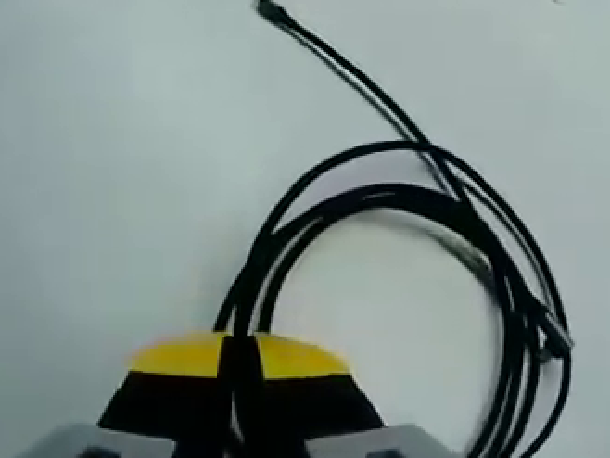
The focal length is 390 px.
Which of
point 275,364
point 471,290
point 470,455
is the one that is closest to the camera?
point 275,364

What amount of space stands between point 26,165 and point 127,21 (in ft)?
0.40

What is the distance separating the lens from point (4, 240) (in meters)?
0.14

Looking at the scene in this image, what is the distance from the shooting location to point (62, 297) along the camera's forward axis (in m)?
0.14

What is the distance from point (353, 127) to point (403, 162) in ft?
0.10

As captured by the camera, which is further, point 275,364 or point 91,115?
point 91,115

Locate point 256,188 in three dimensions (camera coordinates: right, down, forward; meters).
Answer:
(-0.021, -0.018, 0.174)

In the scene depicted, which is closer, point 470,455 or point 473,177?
point 470,455

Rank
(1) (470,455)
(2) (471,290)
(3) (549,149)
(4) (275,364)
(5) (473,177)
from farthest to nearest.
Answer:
(3) (549,149) → (5) (473,177) → (2) (471,290) → (1) (470,455) → (4) (275,364)

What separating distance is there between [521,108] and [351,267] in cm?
16.3

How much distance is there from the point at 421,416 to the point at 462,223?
0.09 m

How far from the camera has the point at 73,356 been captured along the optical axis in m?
0.13

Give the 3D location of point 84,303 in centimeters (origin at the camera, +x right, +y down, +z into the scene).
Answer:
(-8.9, 3.4, 14.2)

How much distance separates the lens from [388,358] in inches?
5.94

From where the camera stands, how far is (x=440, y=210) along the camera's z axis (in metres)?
0.17

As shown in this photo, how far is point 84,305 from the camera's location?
142 millimetres

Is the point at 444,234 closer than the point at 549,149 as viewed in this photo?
Yes

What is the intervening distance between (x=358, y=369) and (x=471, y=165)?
11.9cm

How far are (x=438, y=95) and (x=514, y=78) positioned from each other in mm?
75

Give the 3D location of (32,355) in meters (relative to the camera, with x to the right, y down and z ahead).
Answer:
(-0.109, 0.058, 0.129)

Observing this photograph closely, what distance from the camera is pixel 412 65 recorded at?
0.724ft

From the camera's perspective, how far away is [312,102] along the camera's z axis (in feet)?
0.65

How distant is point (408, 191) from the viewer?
171mm
